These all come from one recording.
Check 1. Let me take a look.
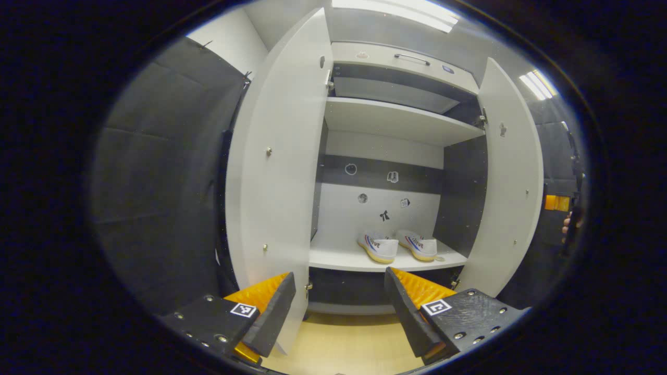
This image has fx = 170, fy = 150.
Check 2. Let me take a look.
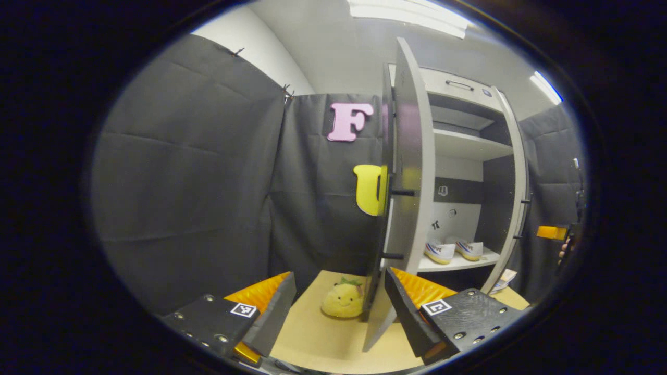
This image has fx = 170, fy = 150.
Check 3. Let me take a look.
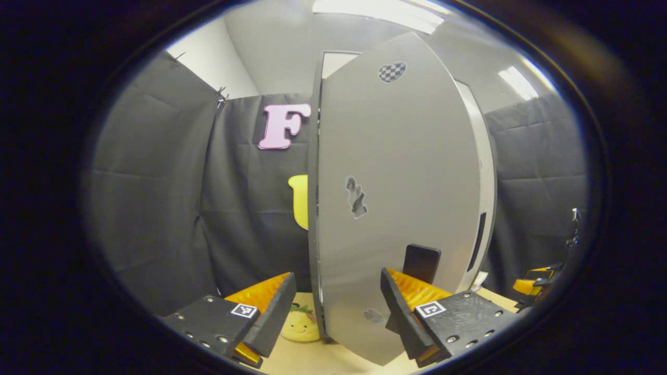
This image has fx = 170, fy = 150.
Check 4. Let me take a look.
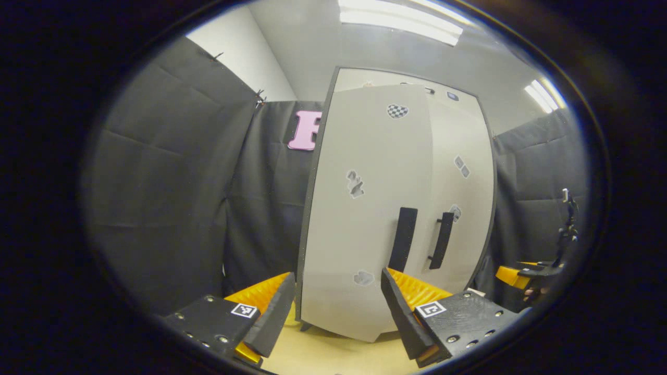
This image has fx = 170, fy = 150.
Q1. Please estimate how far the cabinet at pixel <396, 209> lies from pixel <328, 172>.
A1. Around 0.168 m, point to point.

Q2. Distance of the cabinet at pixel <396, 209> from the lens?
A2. Its depth is about 0.308 m.

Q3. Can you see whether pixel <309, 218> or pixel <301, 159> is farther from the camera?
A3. Pixel <301, 159> is further away.

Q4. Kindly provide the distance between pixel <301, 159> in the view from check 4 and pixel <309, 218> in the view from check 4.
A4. 0.707 m or so.

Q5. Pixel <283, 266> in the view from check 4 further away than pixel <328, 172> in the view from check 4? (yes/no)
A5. yes

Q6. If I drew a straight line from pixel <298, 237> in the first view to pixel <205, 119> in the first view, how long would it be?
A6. Roughly 1.013 m.

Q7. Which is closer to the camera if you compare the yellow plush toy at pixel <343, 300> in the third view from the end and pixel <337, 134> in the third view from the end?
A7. The yellow plush toy at pixel <343, 300> in the third view from the end sits closer.

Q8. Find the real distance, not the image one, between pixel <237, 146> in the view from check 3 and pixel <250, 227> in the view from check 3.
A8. Looks like 0.535 m.

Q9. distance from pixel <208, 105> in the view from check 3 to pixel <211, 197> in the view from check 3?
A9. approx 0.714 m

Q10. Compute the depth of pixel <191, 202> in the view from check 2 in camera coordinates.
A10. I'd estimate 0.514 m.

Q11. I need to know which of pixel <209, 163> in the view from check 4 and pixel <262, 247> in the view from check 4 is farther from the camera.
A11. Farther: pixel <262, 247> in the view from check 4

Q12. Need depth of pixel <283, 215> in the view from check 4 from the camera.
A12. 0.941 m, roughly.

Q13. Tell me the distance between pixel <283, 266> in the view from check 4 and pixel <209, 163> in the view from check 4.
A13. Straight line: 0.847 m.

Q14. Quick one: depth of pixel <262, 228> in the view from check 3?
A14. 0.812 m, roughly.

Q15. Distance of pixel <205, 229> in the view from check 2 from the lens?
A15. That's 0.576 m.

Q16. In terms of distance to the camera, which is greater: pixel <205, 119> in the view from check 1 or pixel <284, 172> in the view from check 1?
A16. My answer is pixel <205, 119> in the view from check 1.

